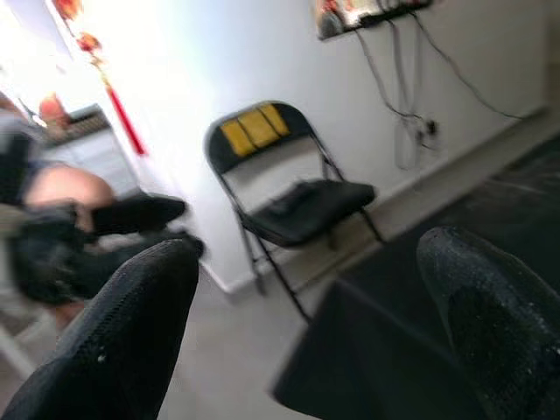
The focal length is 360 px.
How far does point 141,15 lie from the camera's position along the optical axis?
3.317ft

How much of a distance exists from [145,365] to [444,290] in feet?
0.226

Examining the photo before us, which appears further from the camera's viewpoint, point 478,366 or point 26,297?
point 26,297

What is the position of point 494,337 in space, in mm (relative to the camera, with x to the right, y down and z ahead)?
(42, 26, 69)

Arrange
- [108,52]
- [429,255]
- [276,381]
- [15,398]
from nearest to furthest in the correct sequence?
[15,398], [429,255], [276,381], [108,52]

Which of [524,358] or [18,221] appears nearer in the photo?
[524,358]

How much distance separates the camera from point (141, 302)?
71mm

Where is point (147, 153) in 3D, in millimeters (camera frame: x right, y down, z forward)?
(-500, -200, 1319)

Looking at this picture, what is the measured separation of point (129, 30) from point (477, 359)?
1.180m

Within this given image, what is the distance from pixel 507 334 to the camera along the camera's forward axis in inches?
2.61

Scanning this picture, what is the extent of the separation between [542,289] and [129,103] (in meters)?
1.361

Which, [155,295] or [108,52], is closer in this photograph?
[155,295]

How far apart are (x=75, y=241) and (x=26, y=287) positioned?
1.29 inches

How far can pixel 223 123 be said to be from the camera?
1.154 meters

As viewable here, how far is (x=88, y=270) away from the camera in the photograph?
19.1cm

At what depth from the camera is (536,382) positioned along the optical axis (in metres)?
0.063

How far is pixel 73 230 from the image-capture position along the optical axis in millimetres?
199

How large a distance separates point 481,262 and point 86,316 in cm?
8.0

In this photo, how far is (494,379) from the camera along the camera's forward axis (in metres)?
0.070

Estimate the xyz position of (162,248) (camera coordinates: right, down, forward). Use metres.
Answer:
(-0.030, 0.010, 0.089)

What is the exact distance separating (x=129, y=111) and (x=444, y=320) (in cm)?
139.7

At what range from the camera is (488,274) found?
7.3 centimetres

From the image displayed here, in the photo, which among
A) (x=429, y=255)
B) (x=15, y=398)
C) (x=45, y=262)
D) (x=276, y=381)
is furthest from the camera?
(x=276, y=381)
